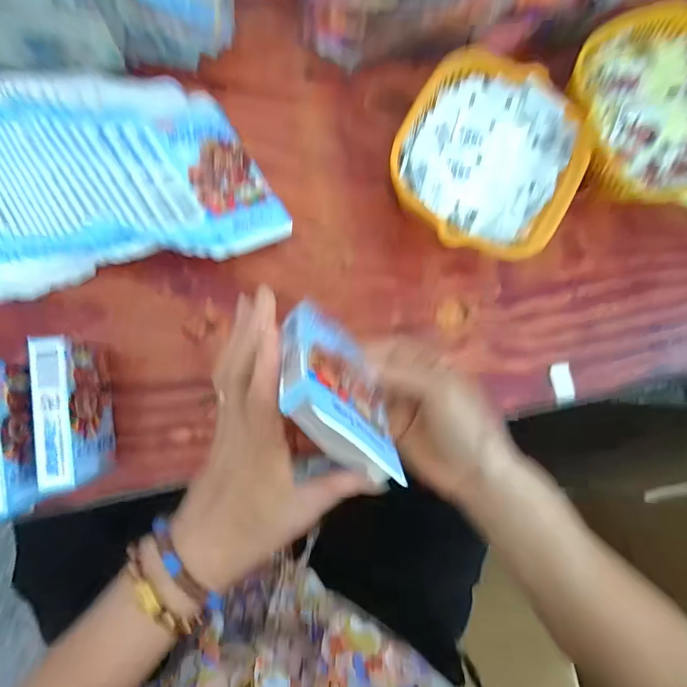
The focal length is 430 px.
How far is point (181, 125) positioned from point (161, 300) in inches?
5.32

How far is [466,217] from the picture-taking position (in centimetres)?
34.9

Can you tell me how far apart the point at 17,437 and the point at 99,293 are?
12.0 centimetres

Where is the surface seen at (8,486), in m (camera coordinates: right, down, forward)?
(-0.202, 0.086, 0.262)

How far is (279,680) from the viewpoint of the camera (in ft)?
0.813

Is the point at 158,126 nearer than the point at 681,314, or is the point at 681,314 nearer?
the point at 158,126

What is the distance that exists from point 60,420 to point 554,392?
0.375m

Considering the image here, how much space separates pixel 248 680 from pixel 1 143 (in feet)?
1.247

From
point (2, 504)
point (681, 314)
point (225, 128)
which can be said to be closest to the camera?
point (2, 504)

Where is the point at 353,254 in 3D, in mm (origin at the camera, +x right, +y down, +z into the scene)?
(8, -75, 365)

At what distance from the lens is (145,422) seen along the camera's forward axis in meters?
0.335

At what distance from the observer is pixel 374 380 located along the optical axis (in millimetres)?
275

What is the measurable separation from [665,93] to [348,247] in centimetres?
29.5

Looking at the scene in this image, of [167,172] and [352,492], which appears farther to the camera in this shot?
[167,172]

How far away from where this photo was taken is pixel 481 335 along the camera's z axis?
0.374m

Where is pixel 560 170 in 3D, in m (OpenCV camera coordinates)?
(0.175, -0.140, 0.350)

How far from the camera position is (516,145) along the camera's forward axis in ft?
1.149

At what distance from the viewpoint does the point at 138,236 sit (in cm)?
30.6

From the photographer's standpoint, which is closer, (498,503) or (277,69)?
(498,503)

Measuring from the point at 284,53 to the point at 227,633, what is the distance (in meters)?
0.466

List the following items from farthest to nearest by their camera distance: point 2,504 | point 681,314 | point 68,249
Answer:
point 681,314 → point 68,249 → point 2,504

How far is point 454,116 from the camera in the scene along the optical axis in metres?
0.340

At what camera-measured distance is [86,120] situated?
30.5 centimetres
